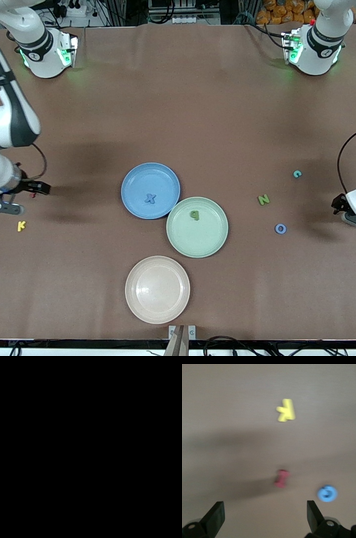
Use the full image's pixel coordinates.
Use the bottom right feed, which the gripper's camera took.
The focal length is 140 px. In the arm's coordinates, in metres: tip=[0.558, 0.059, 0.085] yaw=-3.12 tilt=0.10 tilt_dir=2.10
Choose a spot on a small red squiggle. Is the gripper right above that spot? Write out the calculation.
Small red squiggle: at (281, 478)
Spot straight below the gripper: (266, 474)
Gap right in the image ≈ 0.028 m
Gap up in the image ≈ -0.009 m
Image right, in the arm's axes = (cos(yaw), sin(yaw)) = (cos(-3.12), sin(-3.12)) = (-1.000, -0.022)
Image up, in the arm's axes = (-sin(yaw), cos(yaw)) = (0.022, -1.000)
Move = gap right · image right + gap up · image up = 0.028 · (-1.000, -0.022) + (-0.009) · (0.022, -1.000) = (-0.028, 0.008) m
Goal = tip + move = (0.558, 0.059) + (-0.028, 0.008) = (0.530, 0.067) m
Length of the move = √((-0.028)² + 0.008²) = 0.029 m
Lined up (within 0.02 m)? 0.029 ≥ 0.02, so no
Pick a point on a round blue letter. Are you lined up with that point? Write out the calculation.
Round blue letter: at (327, 493)
Spot straight below the gripper: (266, 474)
Gap right in the image ≈ 0.115 m
Gap up in the image ≈ -0.043 m
Image right, in the arm's axes = (cos(yaw), sin(yaw)) = (cos(-3.12), sin(-3.12)) = (-1.000, -0.022)
Image up, in the arm's axes = (-sin(yaw), cos(yaw)) = (0.022, -1.000)
Move = gap right · image right + gap up · image up = 0.115 · (-1.000, -0.022) + (-0.043) · (0.022, -1.000) = (-0.116, 0.040) m
Goal = tip + move = (0.558, 0.059) + (-0.116, 0.040) = (0.442, 0.099) m
Length of the move = √((-0.116)² + 0.040²) = 0.123 m
Lined up (within 0.02 m)? 0.123 ≥ 0.02, so no
